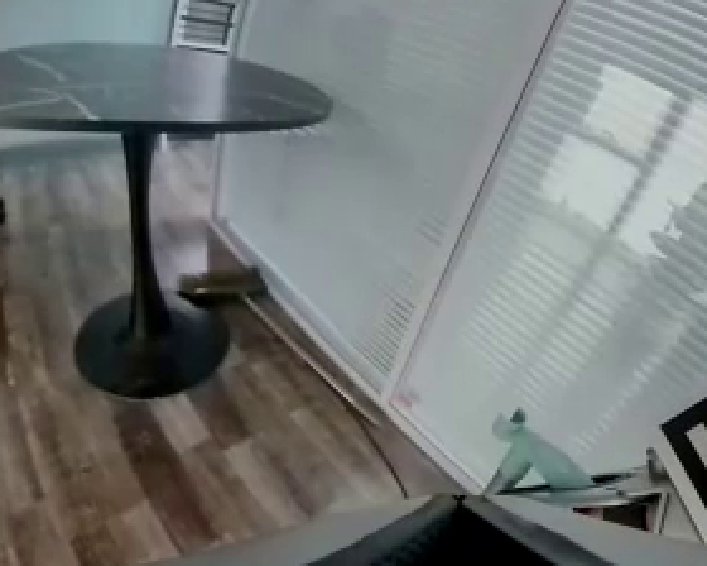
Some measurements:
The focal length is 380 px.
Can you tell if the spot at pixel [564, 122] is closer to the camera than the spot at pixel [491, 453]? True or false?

true

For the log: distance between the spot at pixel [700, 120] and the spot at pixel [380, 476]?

~99.5 centimeters

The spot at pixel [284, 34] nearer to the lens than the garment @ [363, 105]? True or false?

I can't find the garment in this picture.

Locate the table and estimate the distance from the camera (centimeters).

[124, 87], 56.1 centimeters

